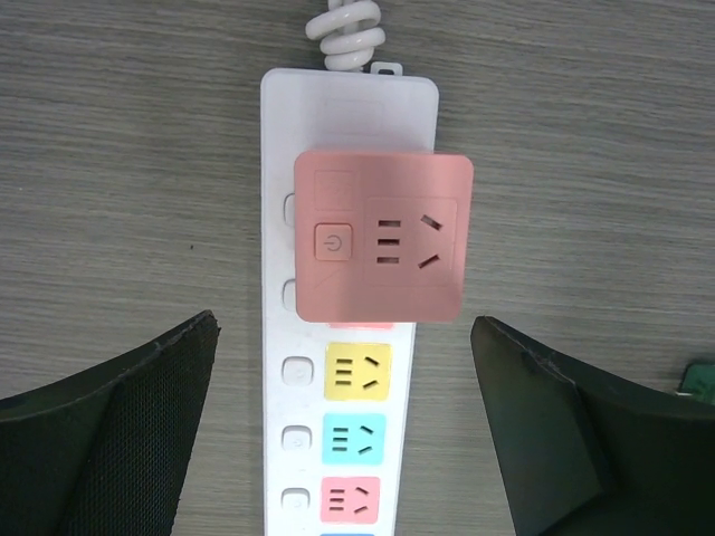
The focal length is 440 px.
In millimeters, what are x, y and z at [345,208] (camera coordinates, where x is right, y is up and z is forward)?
(-4, 20, 142)

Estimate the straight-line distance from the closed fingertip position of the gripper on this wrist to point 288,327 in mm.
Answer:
77

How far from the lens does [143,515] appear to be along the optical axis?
3.83 inches

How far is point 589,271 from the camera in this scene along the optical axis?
0.250 m

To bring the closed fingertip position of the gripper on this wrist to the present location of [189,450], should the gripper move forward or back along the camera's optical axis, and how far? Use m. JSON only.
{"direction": "back", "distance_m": 0.023}

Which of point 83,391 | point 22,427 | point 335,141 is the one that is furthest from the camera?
point 335,141

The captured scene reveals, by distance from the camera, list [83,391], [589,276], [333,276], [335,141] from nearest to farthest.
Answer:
[83,391] → [333,276] → [335,141] → [589,276]

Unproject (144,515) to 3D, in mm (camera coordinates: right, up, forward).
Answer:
(-48, -55, 98)

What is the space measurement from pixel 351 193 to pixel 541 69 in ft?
0.470

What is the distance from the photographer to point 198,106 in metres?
0.217

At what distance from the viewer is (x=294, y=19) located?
20.8 cm

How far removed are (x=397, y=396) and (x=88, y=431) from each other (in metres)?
0.176

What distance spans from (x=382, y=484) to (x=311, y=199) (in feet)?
0.604

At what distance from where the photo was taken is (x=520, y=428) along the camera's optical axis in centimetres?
11.2

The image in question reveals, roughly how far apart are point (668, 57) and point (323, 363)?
234mm

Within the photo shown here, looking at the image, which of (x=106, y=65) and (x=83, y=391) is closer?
(x=83, y=391)

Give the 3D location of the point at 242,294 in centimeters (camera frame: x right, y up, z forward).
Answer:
(-6.5, -1.3, 24.6)

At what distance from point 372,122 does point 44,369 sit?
23.5cm

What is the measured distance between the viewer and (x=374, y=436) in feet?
0.789

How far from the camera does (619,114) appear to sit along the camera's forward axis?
0.226 metres

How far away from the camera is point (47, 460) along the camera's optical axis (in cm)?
6.6

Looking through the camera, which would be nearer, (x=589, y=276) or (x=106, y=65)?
(x=106, y=65)

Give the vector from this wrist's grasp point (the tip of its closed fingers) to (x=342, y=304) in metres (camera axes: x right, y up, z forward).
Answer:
(-0.002, 0.006, 0.003)

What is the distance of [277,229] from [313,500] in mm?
160

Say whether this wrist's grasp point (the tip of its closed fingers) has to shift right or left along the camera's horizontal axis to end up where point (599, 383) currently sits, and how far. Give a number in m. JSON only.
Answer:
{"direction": "right", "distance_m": 0.052}

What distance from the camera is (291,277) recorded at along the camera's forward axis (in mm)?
212

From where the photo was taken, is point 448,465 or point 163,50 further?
point 448,465
